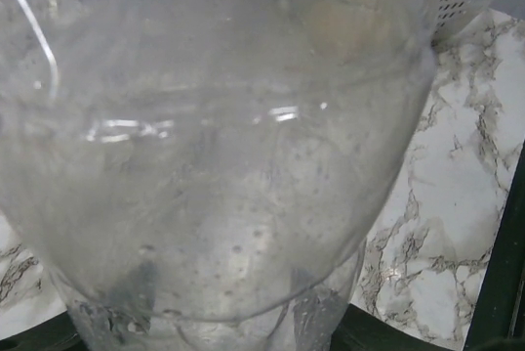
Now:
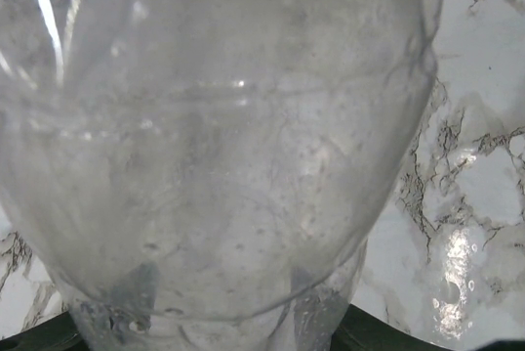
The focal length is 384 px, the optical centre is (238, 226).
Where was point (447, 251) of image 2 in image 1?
hidden
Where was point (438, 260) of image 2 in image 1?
hidden
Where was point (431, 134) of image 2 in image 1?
[399, 239]
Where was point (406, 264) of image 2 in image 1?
hidden
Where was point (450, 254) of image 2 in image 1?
hidden
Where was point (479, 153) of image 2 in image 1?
[432, 269]
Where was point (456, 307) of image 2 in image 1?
out of view
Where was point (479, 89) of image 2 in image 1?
[444, 217]
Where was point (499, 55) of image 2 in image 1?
[464, 196]
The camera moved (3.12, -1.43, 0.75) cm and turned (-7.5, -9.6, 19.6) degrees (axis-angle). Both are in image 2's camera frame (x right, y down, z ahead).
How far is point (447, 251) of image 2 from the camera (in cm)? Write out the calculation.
In image 1: hidden, so can't triangulate
Estimated depth ≈ 25.2 cm
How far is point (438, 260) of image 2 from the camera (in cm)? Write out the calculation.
In image 1: hidden, so can't triangulate
Estimated depth ≈ 25.1 cm
